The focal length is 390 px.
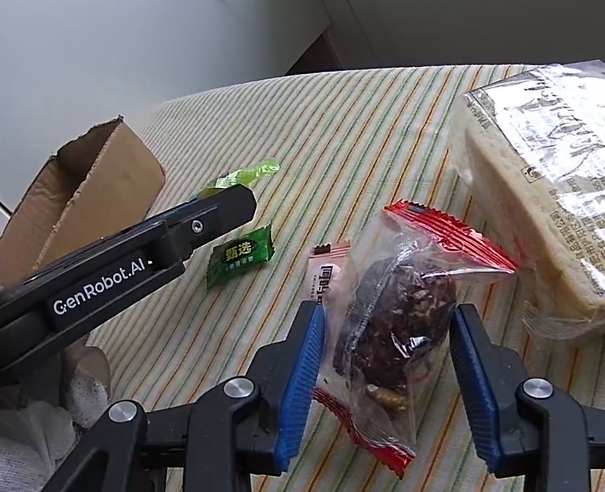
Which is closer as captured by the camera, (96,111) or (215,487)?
(215,487)

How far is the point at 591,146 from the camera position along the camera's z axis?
0.342 ft

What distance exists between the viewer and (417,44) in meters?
0.605

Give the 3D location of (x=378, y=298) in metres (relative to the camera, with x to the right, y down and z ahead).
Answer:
(0.021, 0.015, 0.109)

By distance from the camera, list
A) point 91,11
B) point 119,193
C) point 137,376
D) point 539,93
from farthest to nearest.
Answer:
1. point 91,11
2. point 119,193
3. point 137,376
4. point 539,93

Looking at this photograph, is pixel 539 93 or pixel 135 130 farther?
pixel 135 130

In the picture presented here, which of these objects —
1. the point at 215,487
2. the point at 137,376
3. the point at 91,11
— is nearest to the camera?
the point at 215,487

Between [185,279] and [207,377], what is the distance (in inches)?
2.69

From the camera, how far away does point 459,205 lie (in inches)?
6.55

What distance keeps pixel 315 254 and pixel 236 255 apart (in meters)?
0.046

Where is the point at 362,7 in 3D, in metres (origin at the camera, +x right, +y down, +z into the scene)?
(0.089, -0.418, 0.598)

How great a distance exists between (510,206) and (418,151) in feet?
0.271

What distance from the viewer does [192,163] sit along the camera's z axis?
30.7 centimetres

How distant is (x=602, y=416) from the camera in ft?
0.194

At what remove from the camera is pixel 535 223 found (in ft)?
0.357

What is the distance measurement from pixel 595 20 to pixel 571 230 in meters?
0.542

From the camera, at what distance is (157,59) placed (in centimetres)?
45.1

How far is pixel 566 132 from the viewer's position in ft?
0.366

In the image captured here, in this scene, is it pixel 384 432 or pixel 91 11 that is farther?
pixel 91 11

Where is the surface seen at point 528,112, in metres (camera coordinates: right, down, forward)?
(0.082, -0.049, 0.122)

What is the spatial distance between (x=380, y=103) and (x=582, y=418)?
0.217 meters

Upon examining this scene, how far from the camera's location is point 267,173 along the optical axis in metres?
0.246

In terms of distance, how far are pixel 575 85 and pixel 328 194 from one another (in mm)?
135
